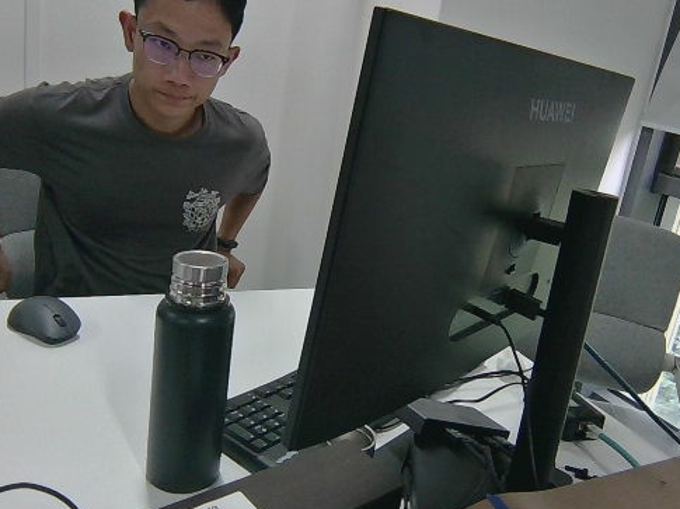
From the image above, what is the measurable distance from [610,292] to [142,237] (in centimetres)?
111.8

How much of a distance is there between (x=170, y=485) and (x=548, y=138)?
0.481 metres

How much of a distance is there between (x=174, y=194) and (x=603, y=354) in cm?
108.6

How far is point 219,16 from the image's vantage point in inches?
37.51

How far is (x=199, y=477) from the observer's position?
619 millimetres

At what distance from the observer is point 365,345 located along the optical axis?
49.0cm

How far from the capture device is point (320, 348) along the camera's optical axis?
1.481 ft

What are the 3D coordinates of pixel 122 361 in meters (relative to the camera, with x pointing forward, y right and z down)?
(0.839, -0.278, 0.136)

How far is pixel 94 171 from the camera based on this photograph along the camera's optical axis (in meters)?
1.118

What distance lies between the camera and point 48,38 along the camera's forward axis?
6.397 ft

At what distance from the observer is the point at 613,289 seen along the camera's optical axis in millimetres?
1598

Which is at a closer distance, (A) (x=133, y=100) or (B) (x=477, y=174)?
(B) (x=477, y=174)

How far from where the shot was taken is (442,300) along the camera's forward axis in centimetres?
55.1

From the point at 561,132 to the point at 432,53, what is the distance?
252 mm

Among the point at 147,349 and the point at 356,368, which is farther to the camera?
the point at 147,349

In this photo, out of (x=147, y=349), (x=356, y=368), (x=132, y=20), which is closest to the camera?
(x=356, y=368)

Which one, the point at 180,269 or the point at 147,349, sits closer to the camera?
the point at 180,269

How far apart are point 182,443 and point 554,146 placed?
1.464 ft

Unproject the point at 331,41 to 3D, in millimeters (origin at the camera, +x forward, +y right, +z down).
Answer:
(1996, -25, -655)

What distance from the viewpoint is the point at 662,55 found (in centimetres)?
216.9

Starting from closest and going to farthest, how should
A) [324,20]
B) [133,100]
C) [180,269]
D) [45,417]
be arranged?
[180,269] → [45,417] → [133,100] → [324,20]

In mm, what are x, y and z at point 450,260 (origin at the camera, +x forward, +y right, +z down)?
(536, 92, 5)

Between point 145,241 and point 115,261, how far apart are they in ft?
0.223
